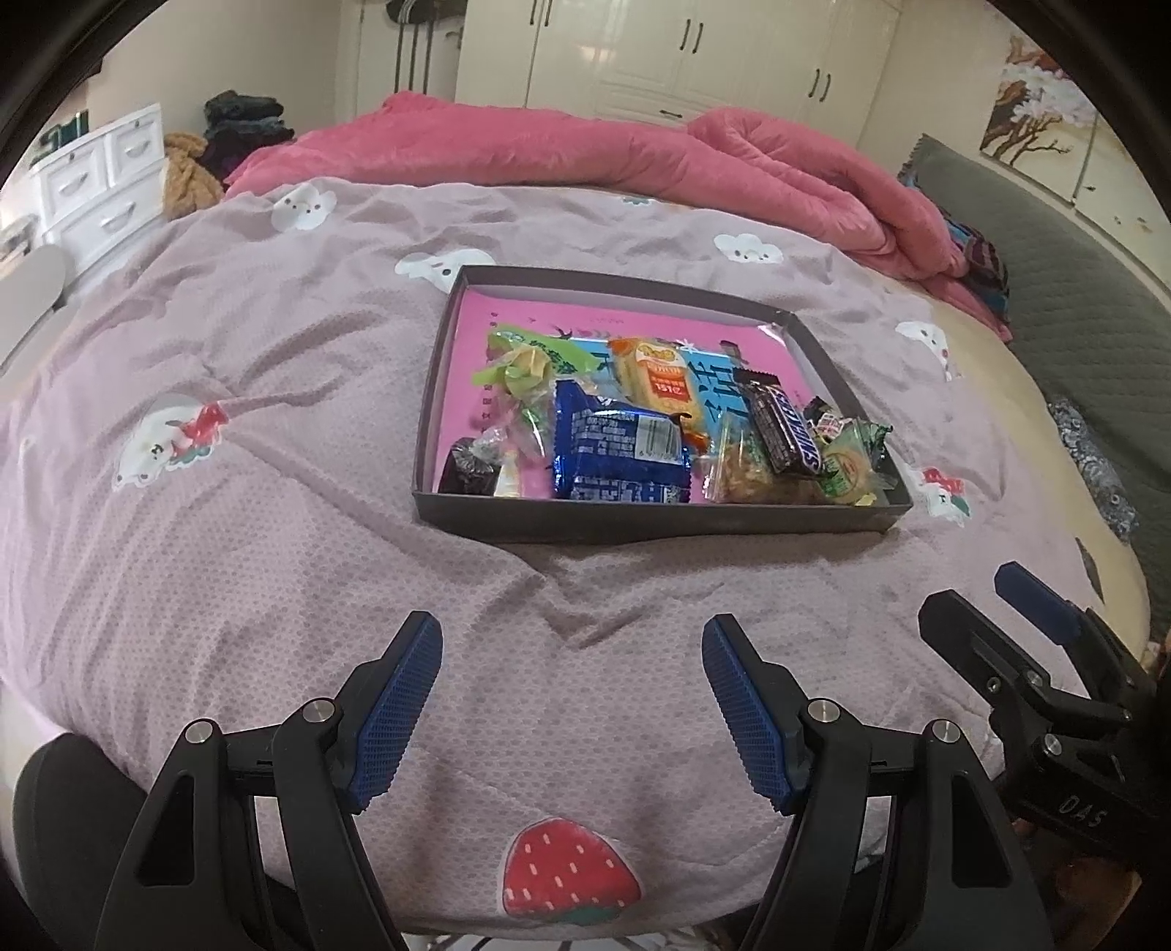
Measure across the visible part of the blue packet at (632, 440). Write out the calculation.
Physical span ≈ 6.4 cm
Opposite edges: (553, 439), (683, 442)
Span in pixels = sqrt((683 - 553)^2 + (442 - 439)^2) = 130 px
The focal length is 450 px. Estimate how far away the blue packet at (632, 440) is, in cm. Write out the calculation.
Distance = focal length * physical span / span in pixels = 450 * 6.4 / 130 = 22.2 cm
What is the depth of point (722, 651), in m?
0.101
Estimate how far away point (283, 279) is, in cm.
30.3
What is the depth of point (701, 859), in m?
0.140
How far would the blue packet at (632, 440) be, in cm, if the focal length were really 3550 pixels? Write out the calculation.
Distance = focal length * physical span / span in pixels = 3550 * 6.4 / 130 = 174.8 cm
